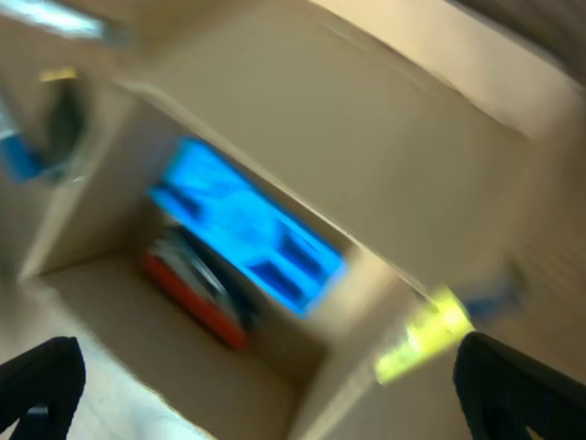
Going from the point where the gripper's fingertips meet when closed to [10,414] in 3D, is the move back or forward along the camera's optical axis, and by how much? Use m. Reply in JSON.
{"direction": "back", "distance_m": 0.027}

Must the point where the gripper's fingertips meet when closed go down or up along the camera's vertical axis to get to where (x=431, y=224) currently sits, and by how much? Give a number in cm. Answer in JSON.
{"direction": "up", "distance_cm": 3.2}

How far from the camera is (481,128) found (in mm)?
237

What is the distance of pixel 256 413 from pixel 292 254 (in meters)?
0.11

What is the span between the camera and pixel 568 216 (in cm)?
26.2

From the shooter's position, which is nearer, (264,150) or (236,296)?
(264,150)

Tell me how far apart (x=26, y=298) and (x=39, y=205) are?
3.60 inches

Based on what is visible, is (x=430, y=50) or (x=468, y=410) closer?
(x=468, y=410)

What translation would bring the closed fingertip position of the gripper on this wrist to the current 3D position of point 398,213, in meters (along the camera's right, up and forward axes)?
(0.059, 0.038, 0.105)

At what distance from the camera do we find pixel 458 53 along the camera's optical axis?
0.762 ft

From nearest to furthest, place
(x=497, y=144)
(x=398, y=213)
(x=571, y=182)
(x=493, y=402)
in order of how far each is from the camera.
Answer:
(x=493, y=402) < (x=398, y=213) < (x=497, y=144) < (x=571, y=182)

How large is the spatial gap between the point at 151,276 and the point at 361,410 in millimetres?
192

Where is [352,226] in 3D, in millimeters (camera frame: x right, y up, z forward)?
(28, -3, 192)

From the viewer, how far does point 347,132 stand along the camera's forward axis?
216 mm

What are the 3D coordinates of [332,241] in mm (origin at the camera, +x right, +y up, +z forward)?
(28, -15, 288)

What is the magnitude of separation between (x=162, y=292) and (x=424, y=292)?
20.4cm

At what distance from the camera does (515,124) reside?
241mm

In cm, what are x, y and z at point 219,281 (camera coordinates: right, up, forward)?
(-5.6, -4.7, 29.9)

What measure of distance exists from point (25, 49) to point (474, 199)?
366 millimetres

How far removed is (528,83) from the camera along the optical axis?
0.22 m

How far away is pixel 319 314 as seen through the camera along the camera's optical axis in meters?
0.30

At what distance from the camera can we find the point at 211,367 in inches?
10.60

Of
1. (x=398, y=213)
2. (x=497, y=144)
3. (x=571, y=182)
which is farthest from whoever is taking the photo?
(x=571, y=182)

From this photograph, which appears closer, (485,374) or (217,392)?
(485,374)

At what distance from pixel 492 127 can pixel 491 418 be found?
197mm

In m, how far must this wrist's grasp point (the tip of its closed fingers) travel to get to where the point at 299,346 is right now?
0.22

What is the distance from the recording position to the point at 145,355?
9.60 inches
